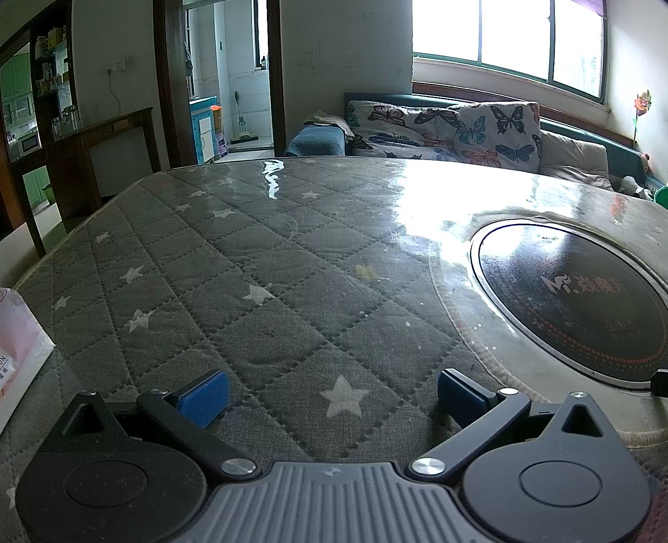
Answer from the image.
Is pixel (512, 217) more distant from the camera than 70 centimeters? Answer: No.
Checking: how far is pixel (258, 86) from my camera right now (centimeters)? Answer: 370.9 centimeters.
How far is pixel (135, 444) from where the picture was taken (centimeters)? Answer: 5.9 centimeters.
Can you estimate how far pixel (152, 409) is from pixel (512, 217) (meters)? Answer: 0.374 meters.
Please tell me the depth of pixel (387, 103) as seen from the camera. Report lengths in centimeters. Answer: 168.4 centimeters.
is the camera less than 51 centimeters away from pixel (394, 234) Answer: Yes.
